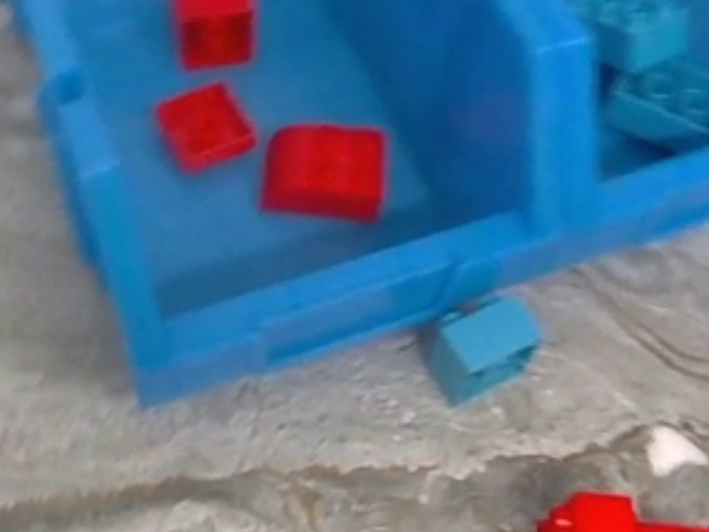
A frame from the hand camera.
Along the viewing direction, how far away is the point at (687, 391)? A rough figure will do.
Answer:
373 millimeters
How far is the point at (580, 274) away from the point at (610, 371)? A rough figure will do.
Answer:
42 millimeters
depth of the point at (580, 274)
A rough figure will do.
Answer:
394 millimeters
From the camera's point of view, is the point at (187, 41) more than 200 millimeters away? (Y/N)
Answer:
Y
Where along the depth axis is the point at (610, 371), counting from the camera? A rough figure will do.
Answer:
374 millimeters
Which one's further back, the point at (240, 374) or the point at (190, 259)?
Answer:
the point at (190, 259)
Camera distance of the point at (598, 520)? A rough figure will do.
Answer:
312 millimeters
How far do you reckon the point at (187, 41) is from the point at (190, 259)? A rough figure will do.
Answer:
98 millimeters
